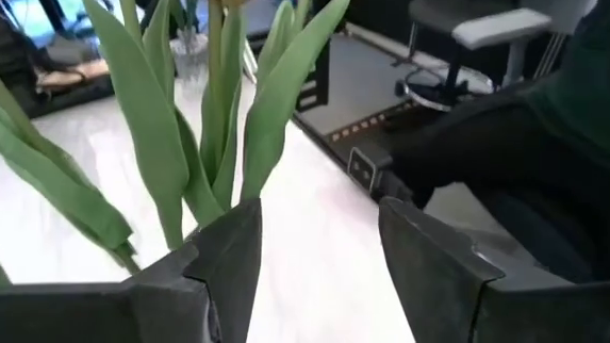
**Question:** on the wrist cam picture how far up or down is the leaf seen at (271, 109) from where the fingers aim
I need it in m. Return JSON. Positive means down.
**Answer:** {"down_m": -0.024}

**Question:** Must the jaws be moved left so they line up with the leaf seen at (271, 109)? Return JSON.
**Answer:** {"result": true}

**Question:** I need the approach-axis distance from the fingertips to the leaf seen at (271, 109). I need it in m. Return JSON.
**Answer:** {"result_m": 0.044}

